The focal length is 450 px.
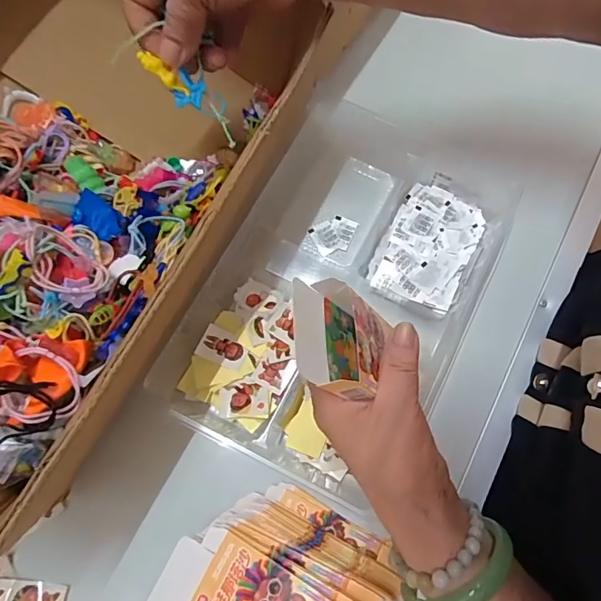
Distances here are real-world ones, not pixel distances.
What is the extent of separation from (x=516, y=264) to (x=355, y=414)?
0.29 m

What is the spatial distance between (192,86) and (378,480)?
0.964ft

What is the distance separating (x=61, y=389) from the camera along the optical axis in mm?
308

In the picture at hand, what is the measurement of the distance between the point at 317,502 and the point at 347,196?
285 millimetres

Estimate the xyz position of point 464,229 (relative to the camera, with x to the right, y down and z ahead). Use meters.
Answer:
(0.156, -0.067, 0.416)

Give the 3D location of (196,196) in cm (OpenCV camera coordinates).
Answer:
(-8.4, -8.6, 38.9)

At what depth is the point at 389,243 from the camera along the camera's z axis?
41.8cm

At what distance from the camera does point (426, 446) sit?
0.800ft

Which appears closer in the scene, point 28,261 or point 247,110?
point 28,261

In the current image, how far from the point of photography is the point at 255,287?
0.42 metres

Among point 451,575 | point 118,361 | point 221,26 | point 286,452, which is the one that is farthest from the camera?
point 286,452

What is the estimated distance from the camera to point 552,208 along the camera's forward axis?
43.1 centimetres

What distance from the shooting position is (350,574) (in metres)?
0.31

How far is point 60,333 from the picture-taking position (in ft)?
1.03

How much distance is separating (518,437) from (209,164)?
0.37m

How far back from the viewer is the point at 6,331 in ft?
1.04

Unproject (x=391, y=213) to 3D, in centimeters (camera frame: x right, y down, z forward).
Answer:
(8.8, -8.2, 42.6)

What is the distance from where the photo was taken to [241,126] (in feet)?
1.52

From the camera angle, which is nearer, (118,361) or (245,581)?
(118,361)

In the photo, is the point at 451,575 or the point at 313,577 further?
the point at 313,577

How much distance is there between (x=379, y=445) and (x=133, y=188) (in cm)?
29.2

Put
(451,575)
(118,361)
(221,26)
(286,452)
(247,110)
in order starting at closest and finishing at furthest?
(451,575)
(118,361)
(221,26)
(286,452)
(247,110)

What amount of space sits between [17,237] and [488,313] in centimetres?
41.6
